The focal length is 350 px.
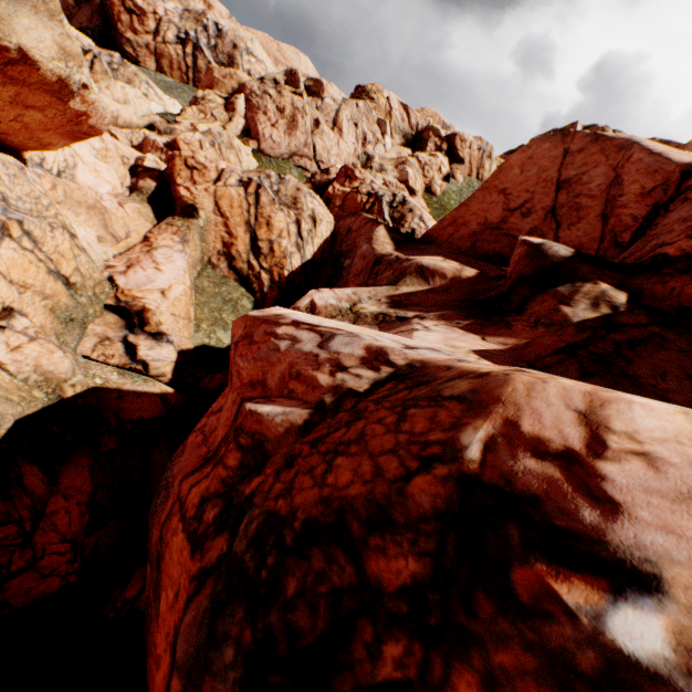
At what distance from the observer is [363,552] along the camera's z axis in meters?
4.04

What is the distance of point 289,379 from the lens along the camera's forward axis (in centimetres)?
782

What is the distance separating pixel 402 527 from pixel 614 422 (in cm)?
276

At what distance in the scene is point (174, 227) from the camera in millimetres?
22012

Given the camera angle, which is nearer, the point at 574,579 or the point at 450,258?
the point at 574,579

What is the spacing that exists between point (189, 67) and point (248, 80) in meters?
54.1

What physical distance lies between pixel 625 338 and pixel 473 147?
56.0m

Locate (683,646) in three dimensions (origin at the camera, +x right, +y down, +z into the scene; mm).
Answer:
(2297, 2041, 2382)

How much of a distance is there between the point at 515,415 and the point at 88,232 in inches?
841

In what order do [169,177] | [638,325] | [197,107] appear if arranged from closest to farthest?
1. [638,325]
2. [169,177]
3. [197,107]

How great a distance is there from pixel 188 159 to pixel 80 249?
1194 cm

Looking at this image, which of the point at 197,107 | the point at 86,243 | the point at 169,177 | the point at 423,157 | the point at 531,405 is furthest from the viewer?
the point at 423,157

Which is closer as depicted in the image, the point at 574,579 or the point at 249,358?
the point at 574,579

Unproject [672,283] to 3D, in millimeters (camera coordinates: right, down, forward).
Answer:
(10821, -2061, 11686)

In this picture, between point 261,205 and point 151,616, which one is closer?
point 151,616

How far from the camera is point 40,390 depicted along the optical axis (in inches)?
476

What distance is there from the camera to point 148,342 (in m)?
16.3

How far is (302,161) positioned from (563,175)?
23889 mm

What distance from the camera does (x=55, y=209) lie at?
46.7 feet

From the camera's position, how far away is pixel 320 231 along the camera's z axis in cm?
2726

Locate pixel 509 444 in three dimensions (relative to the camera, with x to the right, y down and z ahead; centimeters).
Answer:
(183, 111, 396)

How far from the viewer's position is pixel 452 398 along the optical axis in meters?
4.93

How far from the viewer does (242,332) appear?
9.96 metres
